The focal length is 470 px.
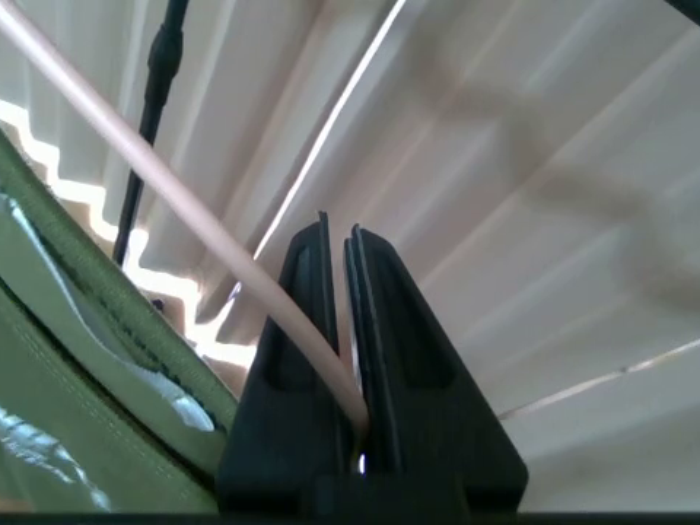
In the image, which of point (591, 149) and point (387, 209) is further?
point (387, 209)

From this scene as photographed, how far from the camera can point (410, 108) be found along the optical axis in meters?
0.622

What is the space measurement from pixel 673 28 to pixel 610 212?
19.4cm

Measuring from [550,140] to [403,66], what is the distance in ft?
0.641

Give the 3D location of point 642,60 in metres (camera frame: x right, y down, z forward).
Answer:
(0.280, -0.194, 0.481)

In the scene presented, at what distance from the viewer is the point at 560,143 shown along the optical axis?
0.557 metres

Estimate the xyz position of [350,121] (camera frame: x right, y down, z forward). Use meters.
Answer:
(0.000, -0.198, 0.672)

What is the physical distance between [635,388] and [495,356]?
0.615 feet

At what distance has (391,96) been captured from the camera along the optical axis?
2.055 ft

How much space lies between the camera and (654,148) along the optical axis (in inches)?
20.33

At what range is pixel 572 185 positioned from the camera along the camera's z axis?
1.892 ft

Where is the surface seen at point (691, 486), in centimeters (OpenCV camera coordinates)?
(49.4, 32.5, 73.1)

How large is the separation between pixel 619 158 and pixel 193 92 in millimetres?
640

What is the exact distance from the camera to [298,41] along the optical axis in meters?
0.632

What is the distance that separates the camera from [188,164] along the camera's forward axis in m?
0.896

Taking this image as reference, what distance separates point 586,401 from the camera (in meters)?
0.736

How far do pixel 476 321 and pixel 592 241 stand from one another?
0.221m

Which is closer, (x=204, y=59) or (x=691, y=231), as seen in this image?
(x=691, y=231)

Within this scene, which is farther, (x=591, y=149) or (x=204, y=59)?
(x=204, y=59)

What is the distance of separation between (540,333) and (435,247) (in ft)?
0.640

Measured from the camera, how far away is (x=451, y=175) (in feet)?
2.127
